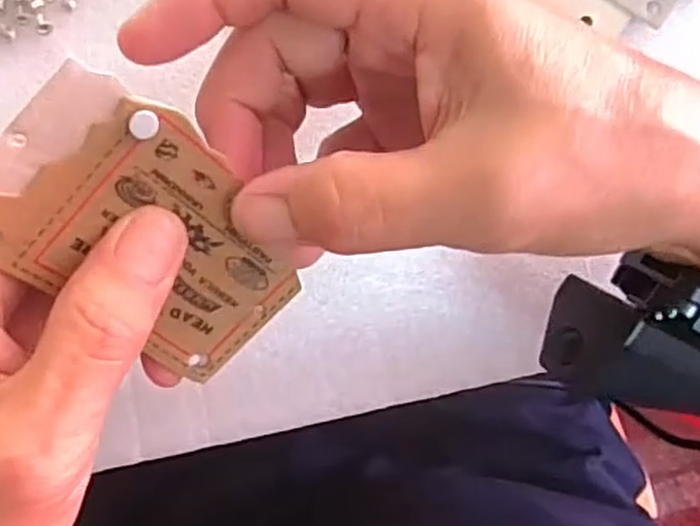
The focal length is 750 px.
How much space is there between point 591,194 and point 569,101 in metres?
0.021

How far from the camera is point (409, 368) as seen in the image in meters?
0.268

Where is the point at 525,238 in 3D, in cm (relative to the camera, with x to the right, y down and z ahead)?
(3.9, -0.6, 16.8)

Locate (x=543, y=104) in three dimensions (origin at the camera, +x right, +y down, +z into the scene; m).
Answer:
(0.042, -0.034, 0.163)

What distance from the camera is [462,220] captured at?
0.166m

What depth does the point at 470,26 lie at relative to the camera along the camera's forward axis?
164 mm

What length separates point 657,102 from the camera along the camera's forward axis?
0.170m

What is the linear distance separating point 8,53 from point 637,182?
20.9 centimetres

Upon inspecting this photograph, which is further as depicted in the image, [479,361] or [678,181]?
[479,361]

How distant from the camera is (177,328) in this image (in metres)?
0.203

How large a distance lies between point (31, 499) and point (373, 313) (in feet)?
0.445

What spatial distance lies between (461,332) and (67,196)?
0.491 ft

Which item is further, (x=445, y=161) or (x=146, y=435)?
(x=146, y=435)

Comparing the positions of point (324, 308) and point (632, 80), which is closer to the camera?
point (632, 80)

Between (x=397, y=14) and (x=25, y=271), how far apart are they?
10.8 cm

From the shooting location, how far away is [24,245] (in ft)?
0.575

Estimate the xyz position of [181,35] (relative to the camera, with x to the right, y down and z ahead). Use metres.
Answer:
(-0.041, -0.055, 0.177)

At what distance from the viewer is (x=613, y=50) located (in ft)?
0.567

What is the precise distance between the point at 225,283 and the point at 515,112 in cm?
8.7

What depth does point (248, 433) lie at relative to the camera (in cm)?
26.1

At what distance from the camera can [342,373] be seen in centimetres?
26.5
